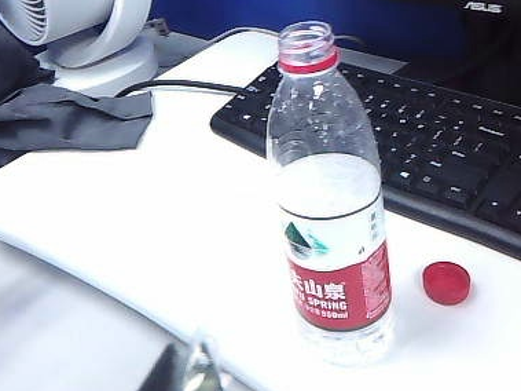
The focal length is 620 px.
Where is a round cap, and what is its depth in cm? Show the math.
Position in the image: (448, 282)
Edges: (424, 284), (470, 284)
Size in the image = 470 - 424 = 46 px
Actual size ~ 3.2 cm
Distance from the camera = focal length * actual size / size in the image = 620 * 3.2 / 46 = 43.1 cm
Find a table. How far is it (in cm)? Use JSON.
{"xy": [140, 220], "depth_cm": 56.5}
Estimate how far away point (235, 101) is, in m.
0.684
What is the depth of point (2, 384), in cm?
48.1
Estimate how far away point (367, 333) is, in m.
0.391
